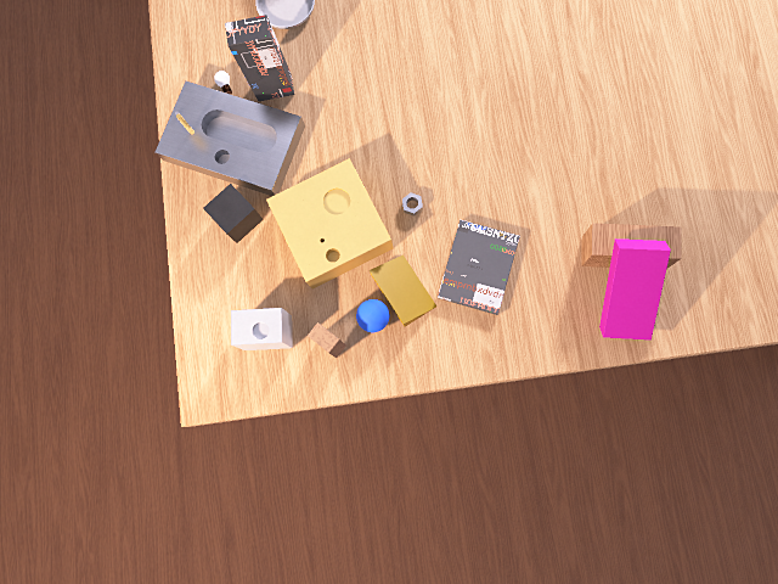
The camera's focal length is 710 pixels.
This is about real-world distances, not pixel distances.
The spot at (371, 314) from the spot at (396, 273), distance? 73 mm
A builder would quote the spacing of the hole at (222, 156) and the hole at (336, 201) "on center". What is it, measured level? 175 mm
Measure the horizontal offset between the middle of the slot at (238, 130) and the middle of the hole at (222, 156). 43 mm
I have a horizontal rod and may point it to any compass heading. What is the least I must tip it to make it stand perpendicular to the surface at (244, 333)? 90°
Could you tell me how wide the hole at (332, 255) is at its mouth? 19 mm
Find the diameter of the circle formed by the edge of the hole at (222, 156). 21 mm
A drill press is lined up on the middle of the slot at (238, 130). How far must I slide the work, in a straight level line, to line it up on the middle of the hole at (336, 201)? 175 mm
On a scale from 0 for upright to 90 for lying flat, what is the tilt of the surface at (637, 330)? 51°
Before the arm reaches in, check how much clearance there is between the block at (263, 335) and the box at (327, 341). 32 mm
